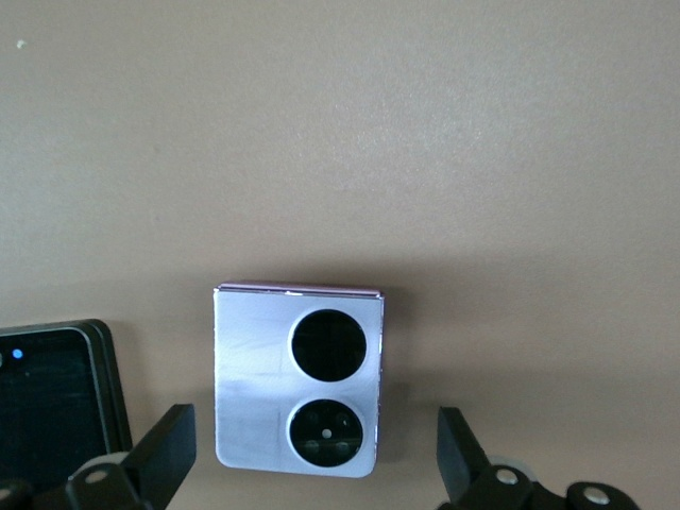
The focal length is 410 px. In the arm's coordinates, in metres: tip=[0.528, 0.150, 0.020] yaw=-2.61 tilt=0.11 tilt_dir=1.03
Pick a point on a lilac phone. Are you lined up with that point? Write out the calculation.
Lilac phone: at (298, 378)
Going straight down, the gripper lands at: (323, 397)
Offset right in the image: about -0.010 m
Offset up in the image: about 0.008 m
Image right, in the arm's axes = (cos(yaw), sin(yaw)) = (cos(-2.61), sin(-2.61)) = (-0.862, -0.507)
Image up, in the arm's axes = (-sin(yaw), cos(yaw)) = (0.507, -0.862)
Move = offset right * image right + offset up * image up = -0.010 * (-0.862, -0.507) + 0.008 * (0.507, -0.862) = (0.013, -0.002) m
Target = tip + move = (0.528, 0.150) + (0.013, -0.002) = (0.541, 0.148) m
Distance to move = sqrt(0.013^2 + (-0.002)^2) = 0.013 m
Lined up (within 0.02 m)? 0.013 < 0.02, so yes
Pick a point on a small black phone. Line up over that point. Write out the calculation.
Small black phone: at (58, 388)
Going straight down, the gripper lands at: (323, 397)
Offset right in the image: about -0.125 m
Offset up in the image: about 0.000 m
Image right, in the arm's axes = (cos(yaw), sin(yaw)) = (cos(-2.61), sin(-2.61)) = (-0.862, -0.507)
Image up, in the arm's axes = (-sin(yaw), cos(yaw)) = (0.507, -0.862)
Move = offset right * image right + offset up * image up = -0.125 * (-0.862, -0.507) + 0.000 * (0.507, -0.862) = (0.108, 0.063) m
Target = tip + move = (0.528, 0.150) + (0.108, 0.063) = (0.636, 0.213) m
Distance to move = sqrt(0.108^2 + 0.063^2) = 0.125 m
Lined up to begin with (within 0.02 m)? 0.125 >= 0.02, so no
